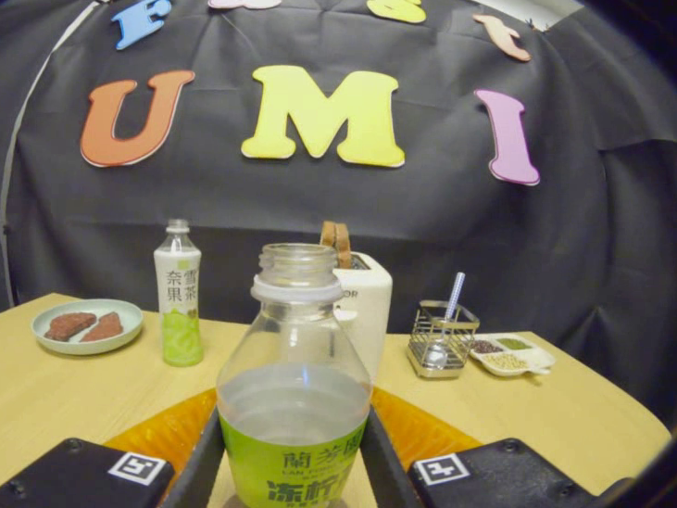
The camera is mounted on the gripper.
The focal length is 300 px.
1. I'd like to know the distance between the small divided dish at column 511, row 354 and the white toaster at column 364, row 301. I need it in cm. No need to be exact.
33
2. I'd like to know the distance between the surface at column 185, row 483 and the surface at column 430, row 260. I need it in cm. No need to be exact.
62
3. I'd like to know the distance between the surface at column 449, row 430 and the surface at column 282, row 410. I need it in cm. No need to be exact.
7
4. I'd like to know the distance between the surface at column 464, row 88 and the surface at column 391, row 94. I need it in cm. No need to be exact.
22
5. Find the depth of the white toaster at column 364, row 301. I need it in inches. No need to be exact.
12
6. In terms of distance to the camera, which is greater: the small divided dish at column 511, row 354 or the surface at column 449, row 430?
small divided dish at column 511, row 354
